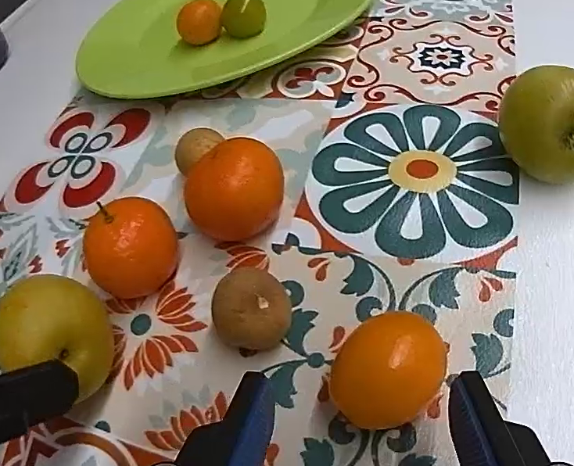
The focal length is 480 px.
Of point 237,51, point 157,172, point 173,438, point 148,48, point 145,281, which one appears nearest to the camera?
point 173,438

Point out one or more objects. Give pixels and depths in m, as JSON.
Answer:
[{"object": "small smooth orange citrus", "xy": [388, 370], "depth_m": 0.128}, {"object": "green apple", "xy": [556, 123], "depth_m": 0.156}]

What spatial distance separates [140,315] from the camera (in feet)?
0.629

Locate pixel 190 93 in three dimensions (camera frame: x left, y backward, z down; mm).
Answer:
(59, -278, -83)

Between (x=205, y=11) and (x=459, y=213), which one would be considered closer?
(x=459, y=213)

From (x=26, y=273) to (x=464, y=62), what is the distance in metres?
0.261

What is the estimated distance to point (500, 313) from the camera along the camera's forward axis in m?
0.157

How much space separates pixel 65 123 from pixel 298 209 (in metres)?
0.194

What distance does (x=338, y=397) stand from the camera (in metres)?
0.135

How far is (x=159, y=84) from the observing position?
0.861 feet

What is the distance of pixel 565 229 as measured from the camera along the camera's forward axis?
0.558ft

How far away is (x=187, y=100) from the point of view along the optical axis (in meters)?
0.274

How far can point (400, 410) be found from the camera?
0.128 meters

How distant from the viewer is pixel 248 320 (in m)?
0.155

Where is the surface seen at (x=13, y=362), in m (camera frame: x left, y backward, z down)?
(0.096, -0.143, 0.042)

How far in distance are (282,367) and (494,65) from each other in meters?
0.197

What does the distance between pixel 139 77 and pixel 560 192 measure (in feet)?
0.798

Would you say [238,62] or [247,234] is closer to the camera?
[247,234]
